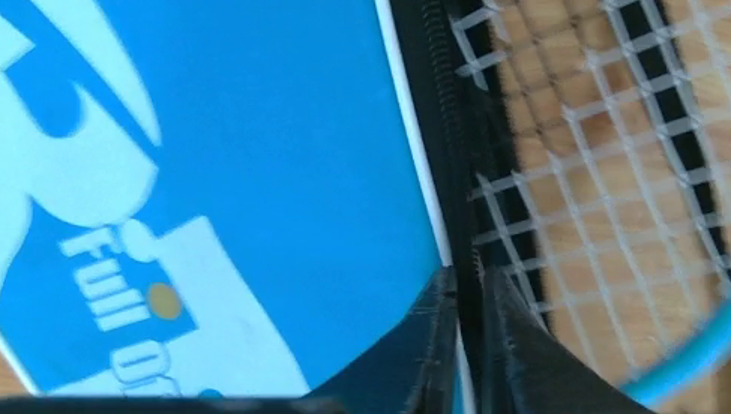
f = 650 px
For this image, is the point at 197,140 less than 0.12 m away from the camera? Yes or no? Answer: no
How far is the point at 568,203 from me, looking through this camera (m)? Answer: approx. 0.197 m
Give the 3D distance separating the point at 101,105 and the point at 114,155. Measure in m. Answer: approx. 0.015 m
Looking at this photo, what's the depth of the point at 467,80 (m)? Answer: approx. 0.195 m
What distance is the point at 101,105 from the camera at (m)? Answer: approx. 0.203 m
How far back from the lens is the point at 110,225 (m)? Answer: approx. 0.212 m
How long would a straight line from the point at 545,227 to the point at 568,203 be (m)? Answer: approx. 0.011 m
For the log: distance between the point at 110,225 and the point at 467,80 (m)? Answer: approx. 0.117 m
